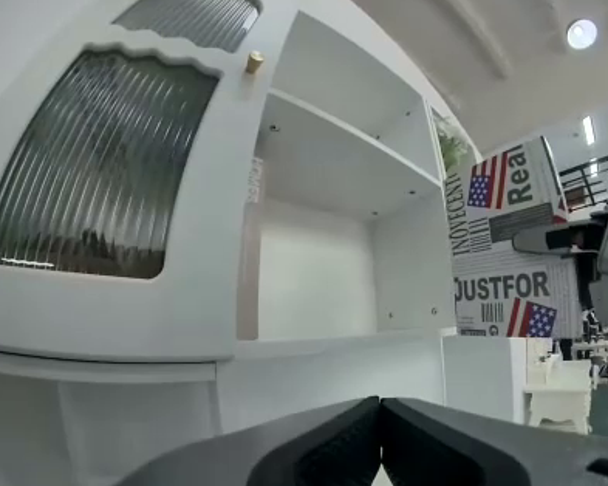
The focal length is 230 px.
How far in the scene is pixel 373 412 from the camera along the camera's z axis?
0.266 feet

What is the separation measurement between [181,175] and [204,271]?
9.1 cm

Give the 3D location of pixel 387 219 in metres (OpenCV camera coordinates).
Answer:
(0.216, -0.068, 0.593)

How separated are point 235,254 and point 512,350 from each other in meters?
0.717

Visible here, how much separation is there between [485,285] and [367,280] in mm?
352

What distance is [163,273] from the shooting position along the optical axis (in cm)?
18.2

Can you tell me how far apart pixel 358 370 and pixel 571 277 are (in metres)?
0.471

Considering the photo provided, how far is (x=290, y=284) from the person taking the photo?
49.4 cm

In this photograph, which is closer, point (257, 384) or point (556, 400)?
point (257, 384)

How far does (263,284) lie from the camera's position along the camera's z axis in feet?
1.546

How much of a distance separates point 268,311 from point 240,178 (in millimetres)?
292

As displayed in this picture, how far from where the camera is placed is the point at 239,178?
23.7cm

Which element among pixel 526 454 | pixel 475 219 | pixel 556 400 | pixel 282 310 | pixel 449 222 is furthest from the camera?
pixel 556 400

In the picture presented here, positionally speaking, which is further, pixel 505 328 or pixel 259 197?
pixel 259 197

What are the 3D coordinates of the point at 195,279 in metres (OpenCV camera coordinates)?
(-0.089, 0.027, 0.192)

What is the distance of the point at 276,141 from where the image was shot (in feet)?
1.283

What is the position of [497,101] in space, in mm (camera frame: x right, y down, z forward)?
(3122, -2718, 2978)

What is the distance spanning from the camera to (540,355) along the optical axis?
3.143ft

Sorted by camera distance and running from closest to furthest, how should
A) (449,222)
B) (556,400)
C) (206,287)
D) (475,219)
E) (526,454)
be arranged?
(526,454) → (206,287) → (475,219) → (449,222) → (556,400)

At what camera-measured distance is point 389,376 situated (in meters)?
0.511

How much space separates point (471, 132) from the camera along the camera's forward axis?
3524mm

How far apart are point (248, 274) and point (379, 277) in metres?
0.392
